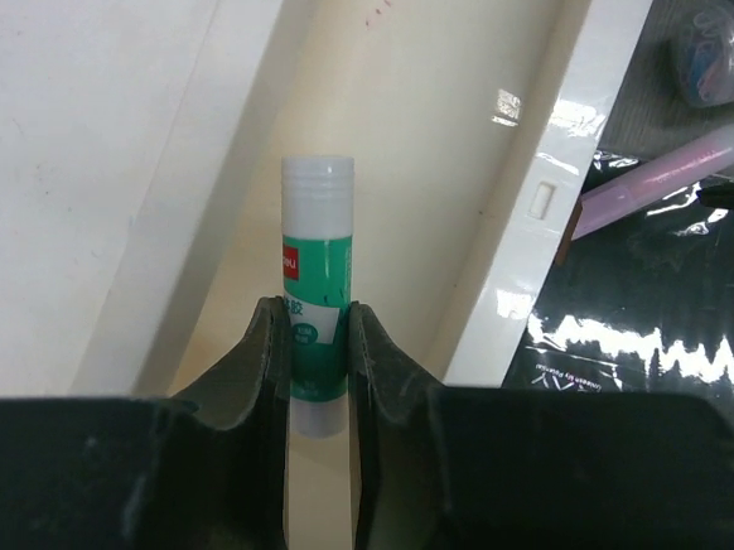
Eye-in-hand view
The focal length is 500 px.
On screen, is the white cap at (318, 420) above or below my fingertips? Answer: In the picture, the white cap at (318, 420) is below the fingertips.
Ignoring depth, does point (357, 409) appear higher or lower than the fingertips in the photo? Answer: In the photo, point (357, 409) appears lower than the fingertips.
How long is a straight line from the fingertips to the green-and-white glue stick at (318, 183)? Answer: Right now, the green-and-white glue stick at (318, 183) is 4.4 cm from the gripper tips.
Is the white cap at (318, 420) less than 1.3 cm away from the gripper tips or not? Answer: No.
